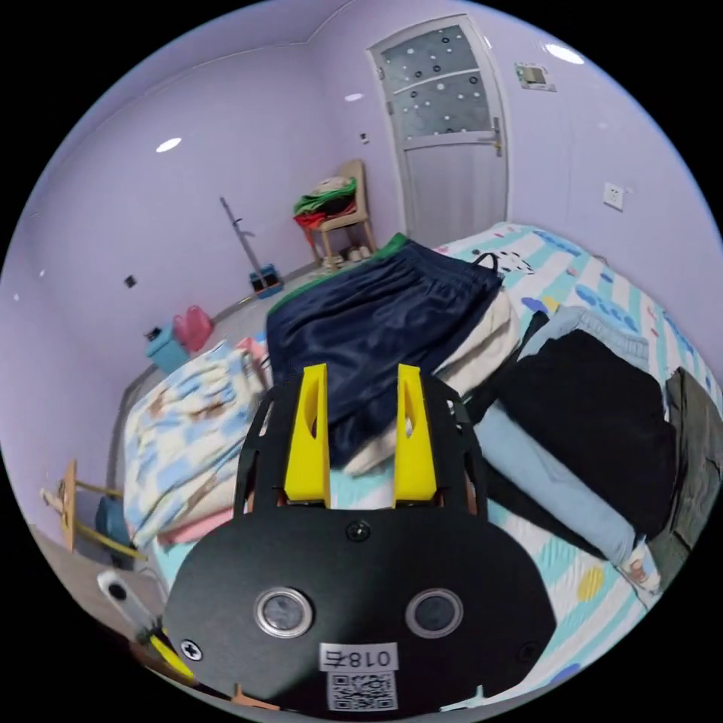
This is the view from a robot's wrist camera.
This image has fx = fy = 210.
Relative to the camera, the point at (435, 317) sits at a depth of 9.4 in.
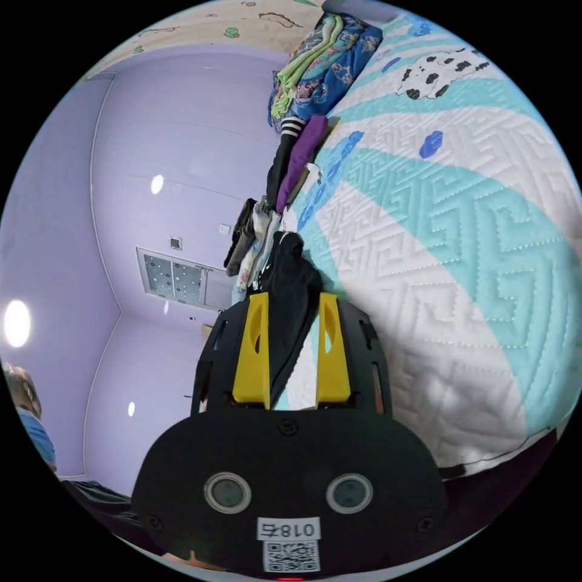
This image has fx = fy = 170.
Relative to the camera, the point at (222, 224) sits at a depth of 51.1 in.
